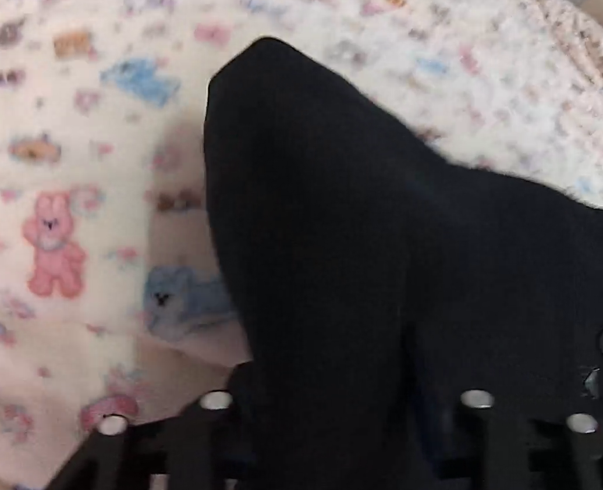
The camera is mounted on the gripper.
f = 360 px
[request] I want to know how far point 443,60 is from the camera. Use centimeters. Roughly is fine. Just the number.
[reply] 30
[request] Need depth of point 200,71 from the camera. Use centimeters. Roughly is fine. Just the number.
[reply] 19
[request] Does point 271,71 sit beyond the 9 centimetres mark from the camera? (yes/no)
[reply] Yes
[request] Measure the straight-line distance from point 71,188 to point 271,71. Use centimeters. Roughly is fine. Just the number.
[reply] 10
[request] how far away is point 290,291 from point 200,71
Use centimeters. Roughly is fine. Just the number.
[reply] 16
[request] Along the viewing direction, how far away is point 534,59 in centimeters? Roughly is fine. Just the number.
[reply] 46
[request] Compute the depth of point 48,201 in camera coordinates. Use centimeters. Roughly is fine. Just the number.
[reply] 13
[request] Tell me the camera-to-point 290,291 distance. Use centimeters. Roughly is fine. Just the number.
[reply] 10
